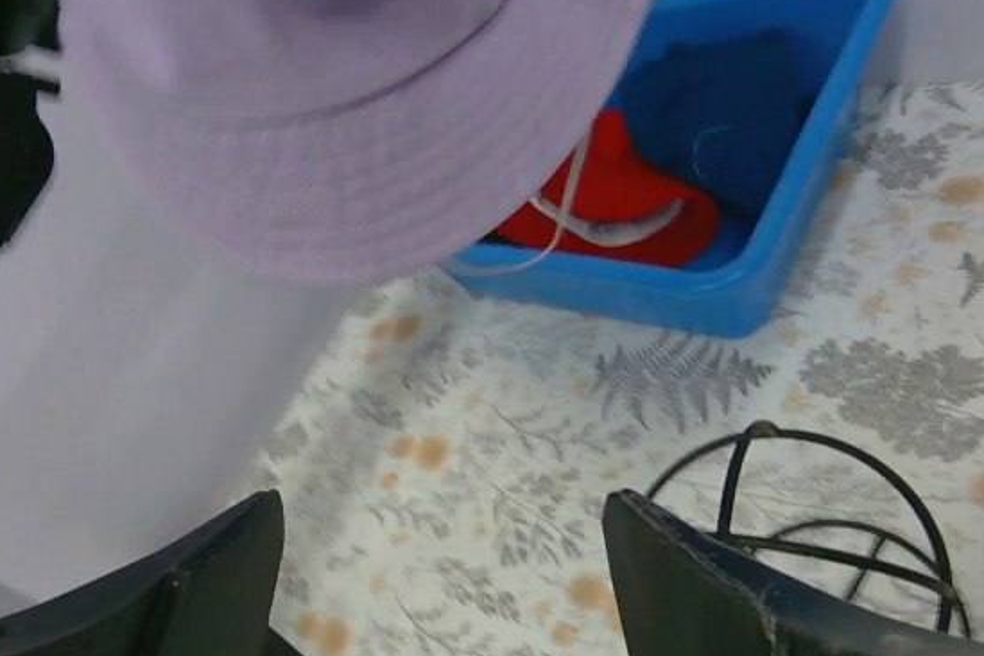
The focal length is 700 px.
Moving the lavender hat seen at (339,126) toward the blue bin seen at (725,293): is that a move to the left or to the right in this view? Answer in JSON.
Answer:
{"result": "right"}
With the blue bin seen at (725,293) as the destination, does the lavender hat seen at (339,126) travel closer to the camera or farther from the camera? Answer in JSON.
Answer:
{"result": "farther"}
